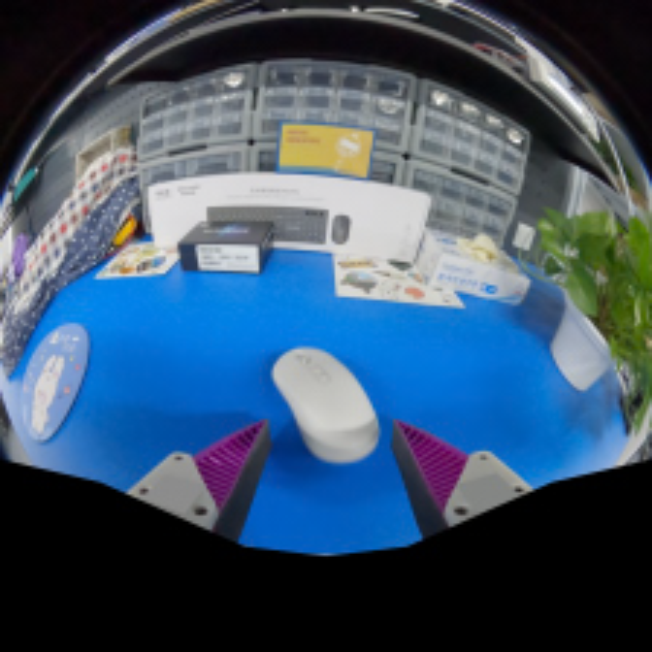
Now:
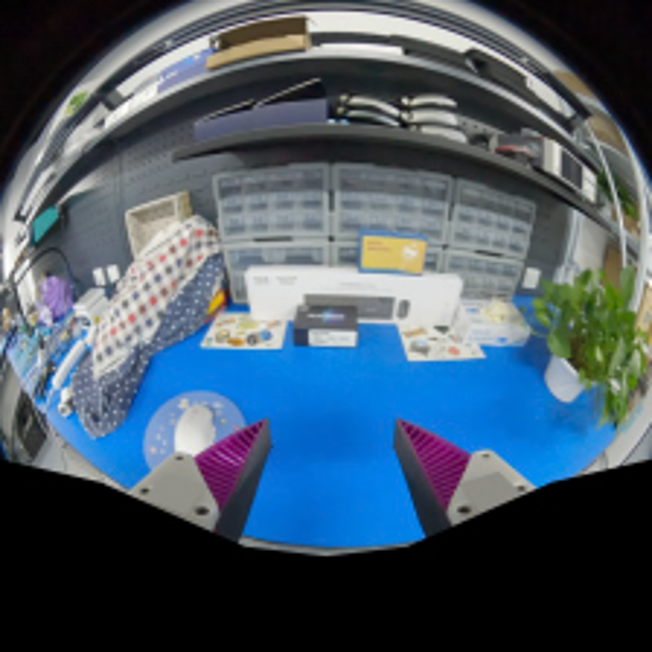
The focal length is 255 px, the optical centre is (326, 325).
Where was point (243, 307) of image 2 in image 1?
[154, 236]
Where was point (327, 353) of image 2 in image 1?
[222, 281]
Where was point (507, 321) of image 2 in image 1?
[497, 263]
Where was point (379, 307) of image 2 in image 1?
[306, 223]
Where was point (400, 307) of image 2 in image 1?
[335, 225]
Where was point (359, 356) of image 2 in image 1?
[266, 286]
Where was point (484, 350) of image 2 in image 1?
[462, 299]
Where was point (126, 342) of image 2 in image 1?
[38, 275]
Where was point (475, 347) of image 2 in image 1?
[449, 293]
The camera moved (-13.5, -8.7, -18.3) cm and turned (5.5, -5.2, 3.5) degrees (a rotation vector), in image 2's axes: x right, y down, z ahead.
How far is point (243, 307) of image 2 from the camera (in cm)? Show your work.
In image 1: (154, 236)
Lens distortion: too large to triangulate
Depth ≈ 71.7 cm
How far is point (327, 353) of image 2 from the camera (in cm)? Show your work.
In image 1: (222, 281)
Lens distortion: too large to triangulate
Depth ≈ 55.9 cm
